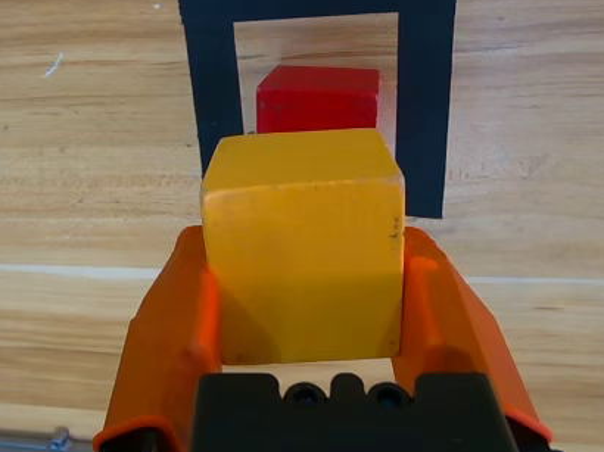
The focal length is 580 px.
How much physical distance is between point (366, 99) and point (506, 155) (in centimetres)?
7.5

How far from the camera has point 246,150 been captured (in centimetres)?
13.2

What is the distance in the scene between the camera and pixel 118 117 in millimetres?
242

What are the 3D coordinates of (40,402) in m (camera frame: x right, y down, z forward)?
(-0.148, 0.100, 0.321)

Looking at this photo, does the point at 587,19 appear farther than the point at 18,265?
No

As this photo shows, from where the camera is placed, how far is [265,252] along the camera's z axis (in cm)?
11.8

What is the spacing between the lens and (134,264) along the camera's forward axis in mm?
272

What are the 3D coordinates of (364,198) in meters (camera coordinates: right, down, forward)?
(0.012, -0.005, 0.113)

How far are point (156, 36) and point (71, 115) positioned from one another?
2.12 inches

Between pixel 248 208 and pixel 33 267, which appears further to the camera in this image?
pixel 33 267

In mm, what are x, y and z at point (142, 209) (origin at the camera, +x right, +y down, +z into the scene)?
(-72, -7, 259)

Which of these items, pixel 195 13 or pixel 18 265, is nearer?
pixel 195 13

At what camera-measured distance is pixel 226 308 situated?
124 mm

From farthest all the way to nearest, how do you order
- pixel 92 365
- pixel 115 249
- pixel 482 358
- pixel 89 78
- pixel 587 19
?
1. pixel 92 365
2. pixel 115 249
3. pixel 89 78
4. pixel 587 19
5. pixel 482 358

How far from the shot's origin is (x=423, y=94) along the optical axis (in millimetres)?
222

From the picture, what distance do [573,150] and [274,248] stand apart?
15.6cm

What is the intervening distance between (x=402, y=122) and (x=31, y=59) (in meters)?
0.156

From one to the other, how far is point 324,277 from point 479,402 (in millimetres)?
47

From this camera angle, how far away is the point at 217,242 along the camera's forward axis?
117 mm

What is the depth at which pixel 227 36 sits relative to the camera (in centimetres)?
22.1

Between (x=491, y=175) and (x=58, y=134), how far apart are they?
0.184 m

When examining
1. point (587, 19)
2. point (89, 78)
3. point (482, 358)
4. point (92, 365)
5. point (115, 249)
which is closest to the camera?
point (482, 358)

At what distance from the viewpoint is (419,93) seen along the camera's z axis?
0.728ft
